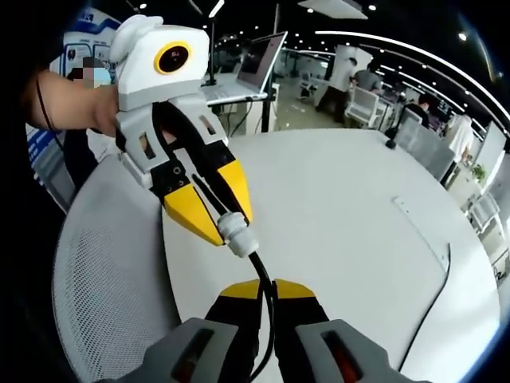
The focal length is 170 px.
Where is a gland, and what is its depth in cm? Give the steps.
Position in the image: (237, 233)
Opposite edges: (225, 214), (249, 253)
Apparent span = sqrt((249 - 225)^2 + (253 - 214)^2) = 46 px
Actual span: about 3.2 cm
Distance = focal length * actual span / apparent span = 170 * 3.2 / 46 = 11.8 cm
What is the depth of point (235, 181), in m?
0.127
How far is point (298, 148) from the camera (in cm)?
52.8
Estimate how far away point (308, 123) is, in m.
2.678
